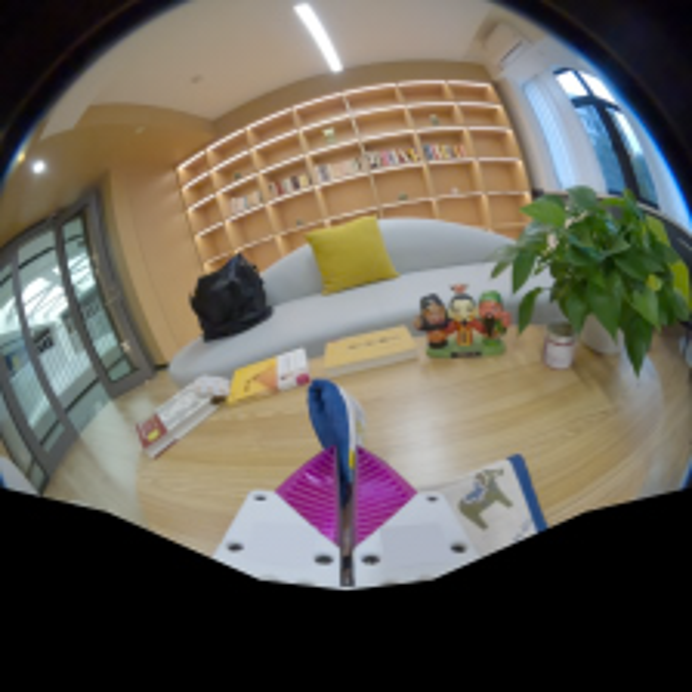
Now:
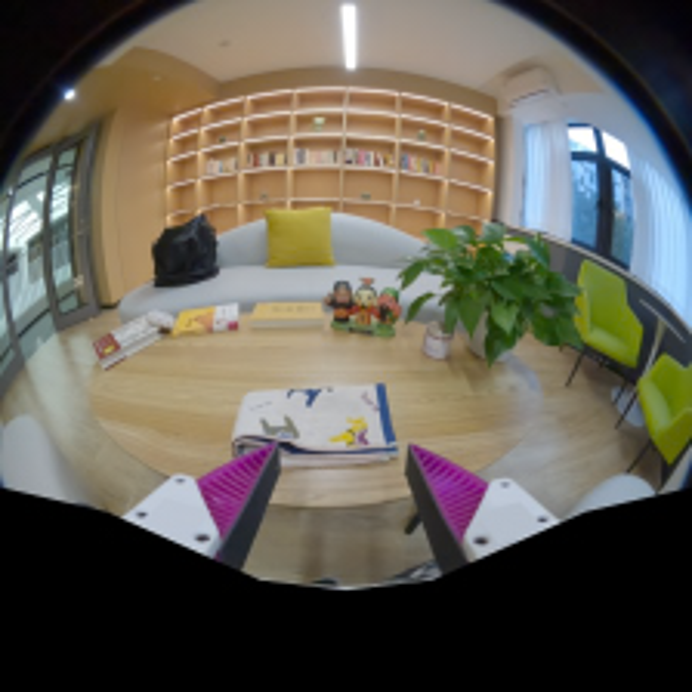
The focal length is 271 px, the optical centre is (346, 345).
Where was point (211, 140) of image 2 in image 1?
[226, 179]
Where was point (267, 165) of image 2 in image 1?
[292, 190]
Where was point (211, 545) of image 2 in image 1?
on the gripper
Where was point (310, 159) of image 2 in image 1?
[334, 173]
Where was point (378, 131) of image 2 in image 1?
[391, 127]
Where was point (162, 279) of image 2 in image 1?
[209, 333]
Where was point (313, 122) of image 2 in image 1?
[323, 135]
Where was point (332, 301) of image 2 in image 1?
[423, 323]
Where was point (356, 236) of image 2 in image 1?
[411, 239]
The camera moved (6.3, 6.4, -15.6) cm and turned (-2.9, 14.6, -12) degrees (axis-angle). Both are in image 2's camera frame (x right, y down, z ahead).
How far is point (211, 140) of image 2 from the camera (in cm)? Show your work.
In image 1: (226, 179)
Lens distortion: too large to triangulate
Depth by eye ≈ 211.4 cm
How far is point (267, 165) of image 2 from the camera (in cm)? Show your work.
In image 1: (292, 190)
Lens distortion: too large to triangulate
Depth by eye ≈ 240.4 cm
